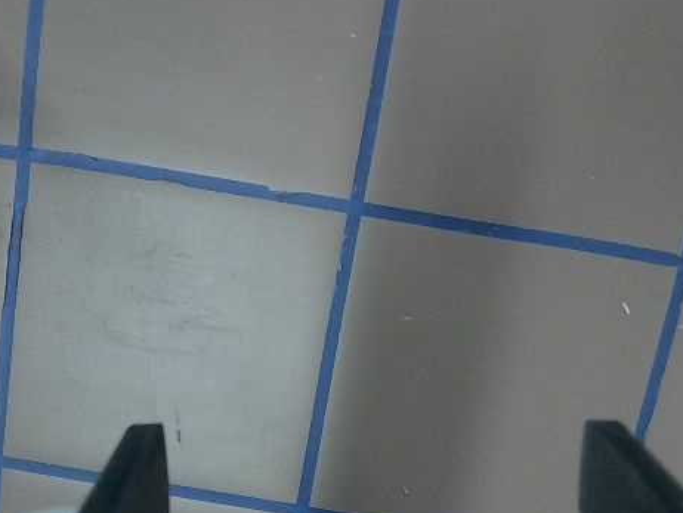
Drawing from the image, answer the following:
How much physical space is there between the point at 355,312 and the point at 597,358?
0.589ft

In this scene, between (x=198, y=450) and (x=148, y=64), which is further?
(x=198, y=450)

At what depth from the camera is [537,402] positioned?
511mm

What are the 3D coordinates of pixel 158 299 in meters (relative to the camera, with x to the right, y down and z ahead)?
(-0.133, 0.031, 0.499)

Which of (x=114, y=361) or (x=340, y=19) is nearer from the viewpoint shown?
(x=340, y=19)

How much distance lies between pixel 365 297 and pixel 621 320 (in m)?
0.185

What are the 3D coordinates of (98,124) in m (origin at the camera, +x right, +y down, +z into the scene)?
(-0.170, -0.092, 0.481)

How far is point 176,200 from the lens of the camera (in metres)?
0.489

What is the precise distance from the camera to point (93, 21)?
0.471m

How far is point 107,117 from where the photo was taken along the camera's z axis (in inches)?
18.91

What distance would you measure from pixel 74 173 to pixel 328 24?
0.675ft

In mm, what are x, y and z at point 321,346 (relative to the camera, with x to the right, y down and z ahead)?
(-15, 66, 505)

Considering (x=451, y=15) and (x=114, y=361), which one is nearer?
(x=451, y=15)

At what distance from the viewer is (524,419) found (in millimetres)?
513

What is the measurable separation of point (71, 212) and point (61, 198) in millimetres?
12

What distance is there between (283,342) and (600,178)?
252 mm

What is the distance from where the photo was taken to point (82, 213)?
1.607ft

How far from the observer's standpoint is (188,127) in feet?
1.580

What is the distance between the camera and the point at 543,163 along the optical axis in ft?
1.593

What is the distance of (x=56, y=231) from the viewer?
492mm

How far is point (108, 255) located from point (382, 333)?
205mm
